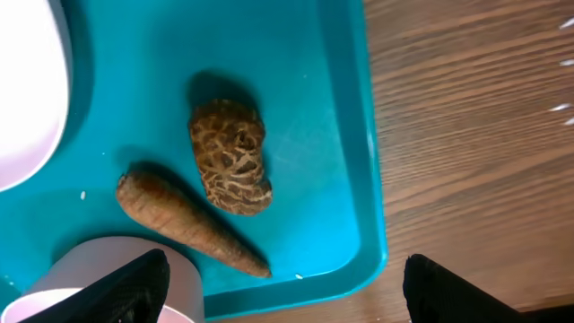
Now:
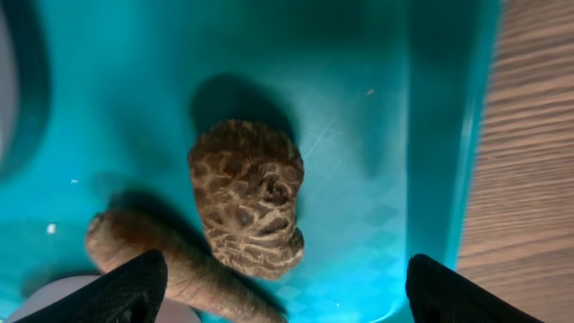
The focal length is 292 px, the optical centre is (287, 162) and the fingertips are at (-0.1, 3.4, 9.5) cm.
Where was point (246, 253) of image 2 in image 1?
[230, 192]
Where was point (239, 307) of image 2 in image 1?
[229, 249]
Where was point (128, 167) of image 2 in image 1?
[145, 140]
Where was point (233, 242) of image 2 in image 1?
[220, 181]
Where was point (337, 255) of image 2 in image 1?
[298, 203]
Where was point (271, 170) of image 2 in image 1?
[242, 127]
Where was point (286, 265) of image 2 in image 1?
[259, 201]
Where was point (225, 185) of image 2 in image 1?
[213, 137]
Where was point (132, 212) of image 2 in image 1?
[147, 172]
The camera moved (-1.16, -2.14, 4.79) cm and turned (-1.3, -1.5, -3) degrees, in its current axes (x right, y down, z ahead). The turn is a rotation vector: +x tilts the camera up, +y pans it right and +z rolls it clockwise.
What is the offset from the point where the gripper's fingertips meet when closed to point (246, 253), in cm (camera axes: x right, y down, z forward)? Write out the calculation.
Same point in image 1: (230, 192)
Lens distortion: small
Corrected for the turn = (230, 192) rotated by (1.3, 1.5, 3) degrees = (237, 182)
Shift in y = 182 - 253 = -71 px
Pixels from centre = 182 - 162 = 20 px
Depth = (focal length * move down - pixels from centre * move ahead) / shift = (292 * (-2.14) - 20 * 4.79) / (-71) = (-624.88 - 95.8) / (-71) = -720.68 / (-71) = 10.2 cm
Right of the camera = (x - centre x) * depth / focal length = (246 - 287) * 10.2 / 292 = -1.4 cm
Down from the camera = (y - centre y) * depth / focal length = (253 - 162) * 10.2 / 292 = 3.2 cm
Offset = (right, down, depth) - fingertips = (-1.4, 3.2, 10.2) - (-0.1, 3.4, 9.5) = (-1.3, -0.2, 0.7) cm
Between the fingers? maybe
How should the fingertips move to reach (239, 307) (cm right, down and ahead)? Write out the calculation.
Same point in image 1: (229, 249)
Lens distortion: small
Corrected for the turn = (229, 249) rotated by (1.3, 1.5, 3) degrees = (233, 239)
Shift in y = 239 - 307 = -68 px
Pixels from centre = 239 - 162 = 77 px
Depth = (focal length * move down - pixels from centre * move ahead) / shift = (292 * (-2.14) - 77 * 4.79) / (-68) = (-624.88 - 368.83) / (-68) = -993.71 / (-68) = 14.6 cm
Right of the camera = (x - centre x) * depth / focal length = (239 - 287) * 14.6 / 292 = -2.4 cm
Down from the camera = (y - centre y) * depth / focal length = (307 - 162) * 14.6 / 292 = 7.2 cm
Offset = (right, down, depth) - fingertips = (-2.4, 7.2, 14.6) - (-0.1, 3.4, 9.5) = (-2.3, 3.8, 5.1) cm
Between the fingers? no
